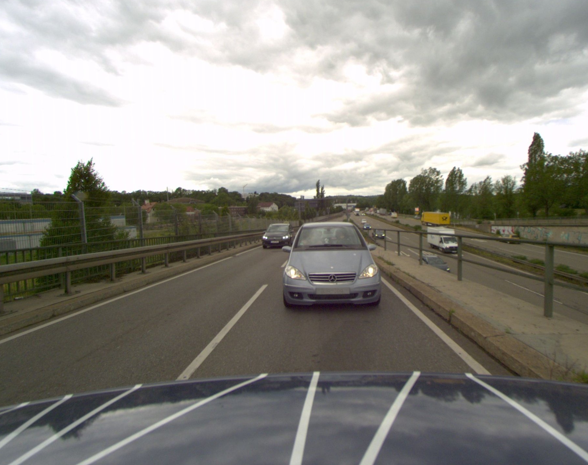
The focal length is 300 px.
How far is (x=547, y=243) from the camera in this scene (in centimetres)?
4189

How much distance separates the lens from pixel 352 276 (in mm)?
5021

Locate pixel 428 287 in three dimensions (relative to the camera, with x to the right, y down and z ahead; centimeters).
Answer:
(294, 121, 629)

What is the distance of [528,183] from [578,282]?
4366cm

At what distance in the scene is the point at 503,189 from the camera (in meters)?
74.7

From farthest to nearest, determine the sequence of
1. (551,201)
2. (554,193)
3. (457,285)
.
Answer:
(551,201) > (554,193) > (457,285)

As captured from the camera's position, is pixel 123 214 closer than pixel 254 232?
Yes

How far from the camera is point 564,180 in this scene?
147ft

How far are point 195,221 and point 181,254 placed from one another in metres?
2.42

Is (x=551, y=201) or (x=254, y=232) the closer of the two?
(x=254, y=232)

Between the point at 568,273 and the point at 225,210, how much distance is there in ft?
95.5

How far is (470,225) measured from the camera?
68829 millimetres

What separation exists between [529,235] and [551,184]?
429 inches

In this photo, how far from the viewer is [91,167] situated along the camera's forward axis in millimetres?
11530

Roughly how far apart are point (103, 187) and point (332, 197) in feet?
195

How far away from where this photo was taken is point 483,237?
52.5 metres

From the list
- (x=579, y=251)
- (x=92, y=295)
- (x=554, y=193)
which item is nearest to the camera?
(x=92, y=295)

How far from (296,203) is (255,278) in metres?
61.7

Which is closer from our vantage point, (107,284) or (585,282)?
(107,284)

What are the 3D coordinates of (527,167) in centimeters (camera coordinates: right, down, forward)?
(4672, -1289, 5543)

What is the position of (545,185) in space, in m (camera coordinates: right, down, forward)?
(46.01, -8.50, 50.54)

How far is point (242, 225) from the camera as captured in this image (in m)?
23.2

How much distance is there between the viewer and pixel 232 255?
15655mm
